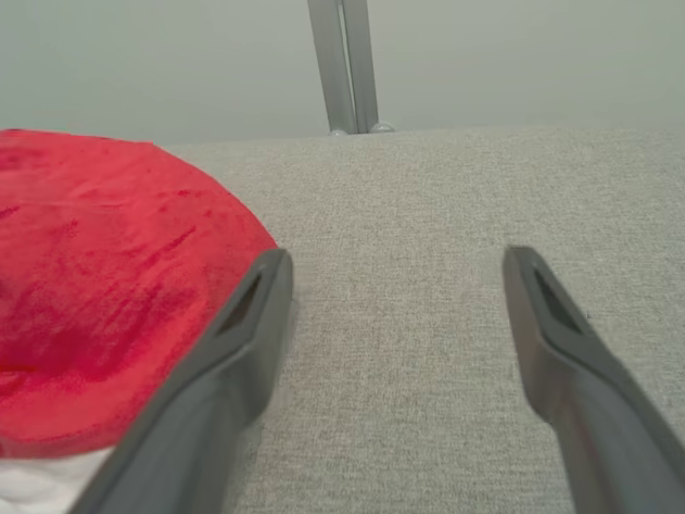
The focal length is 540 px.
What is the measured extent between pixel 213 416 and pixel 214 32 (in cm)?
69.0

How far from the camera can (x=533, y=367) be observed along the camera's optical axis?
3.32 inches

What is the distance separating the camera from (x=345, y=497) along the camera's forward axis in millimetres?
186

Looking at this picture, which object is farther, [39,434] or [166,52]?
[166,52]

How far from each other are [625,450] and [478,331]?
169 millimetres

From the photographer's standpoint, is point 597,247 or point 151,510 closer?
point 151,510

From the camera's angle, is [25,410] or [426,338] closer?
[25,410]

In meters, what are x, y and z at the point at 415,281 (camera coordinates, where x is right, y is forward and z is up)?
(0.036, 0.263, -0.012)

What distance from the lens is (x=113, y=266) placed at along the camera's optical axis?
7.58 inches

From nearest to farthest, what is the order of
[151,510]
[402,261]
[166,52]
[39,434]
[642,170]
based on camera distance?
[151,510]
[39,434]
[402,261]
[642,170]
[166,52]

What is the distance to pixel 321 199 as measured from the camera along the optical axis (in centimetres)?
33.9

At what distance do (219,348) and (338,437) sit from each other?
0.432ft

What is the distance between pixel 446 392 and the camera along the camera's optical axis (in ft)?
0.694

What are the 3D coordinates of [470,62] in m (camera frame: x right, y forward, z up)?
(0.166, 0.665, 0.251)

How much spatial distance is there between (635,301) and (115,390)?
0.214m

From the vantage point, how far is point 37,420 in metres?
0.173

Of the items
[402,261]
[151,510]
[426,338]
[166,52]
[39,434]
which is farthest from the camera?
[166,52]

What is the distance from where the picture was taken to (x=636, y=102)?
2.183 feet

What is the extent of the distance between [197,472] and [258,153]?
0.374m

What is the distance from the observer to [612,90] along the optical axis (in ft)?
2.164

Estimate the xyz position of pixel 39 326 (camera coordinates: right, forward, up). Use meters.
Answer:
(-0.099, 0.183, -0.023)

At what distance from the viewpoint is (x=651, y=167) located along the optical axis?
0.327m
